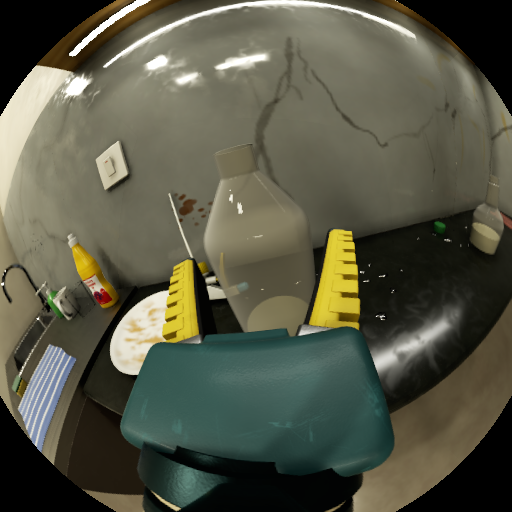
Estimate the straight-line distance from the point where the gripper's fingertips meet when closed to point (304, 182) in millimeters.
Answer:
233

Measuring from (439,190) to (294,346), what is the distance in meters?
0.614

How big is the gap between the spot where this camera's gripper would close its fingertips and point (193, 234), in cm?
25.7

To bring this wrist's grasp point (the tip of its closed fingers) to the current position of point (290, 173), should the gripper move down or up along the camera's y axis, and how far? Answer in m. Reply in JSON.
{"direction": "up", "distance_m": 0.154}

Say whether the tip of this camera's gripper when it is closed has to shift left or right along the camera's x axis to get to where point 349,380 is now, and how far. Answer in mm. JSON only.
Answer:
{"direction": "right", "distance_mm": 18}

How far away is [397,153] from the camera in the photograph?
0.255 meters

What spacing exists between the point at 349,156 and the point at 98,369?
647 mm

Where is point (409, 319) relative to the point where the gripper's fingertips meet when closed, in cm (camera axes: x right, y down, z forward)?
(20.2, 8.3, 2.0)

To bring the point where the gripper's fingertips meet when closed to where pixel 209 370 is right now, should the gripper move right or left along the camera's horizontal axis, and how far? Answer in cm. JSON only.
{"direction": "left", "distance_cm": 1.8}

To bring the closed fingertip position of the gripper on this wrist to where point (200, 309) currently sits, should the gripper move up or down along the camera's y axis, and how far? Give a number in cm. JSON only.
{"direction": "down", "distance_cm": 2.6}

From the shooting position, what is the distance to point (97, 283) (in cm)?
31.8

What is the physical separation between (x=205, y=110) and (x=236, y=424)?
373mm

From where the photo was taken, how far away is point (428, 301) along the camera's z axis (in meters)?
0.165

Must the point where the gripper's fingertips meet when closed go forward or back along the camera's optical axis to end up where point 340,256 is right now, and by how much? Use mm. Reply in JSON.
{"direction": "back", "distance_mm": 51}

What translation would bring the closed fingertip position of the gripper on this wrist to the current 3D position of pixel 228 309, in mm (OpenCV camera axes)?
(-50, 87, 142)

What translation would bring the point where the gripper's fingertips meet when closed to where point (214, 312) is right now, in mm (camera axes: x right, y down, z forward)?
(-75, 94, 143)

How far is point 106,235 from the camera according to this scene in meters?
0.344

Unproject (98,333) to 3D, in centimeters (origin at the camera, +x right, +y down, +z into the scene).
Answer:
(-37.2, 18.3, 26.6)

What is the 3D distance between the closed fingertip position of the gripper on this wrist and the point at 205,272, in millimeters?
183

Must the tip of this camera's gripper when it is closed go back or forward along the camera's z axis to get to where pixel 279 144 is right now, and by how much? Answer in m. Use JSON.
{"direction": "forward", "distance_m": 0.128}
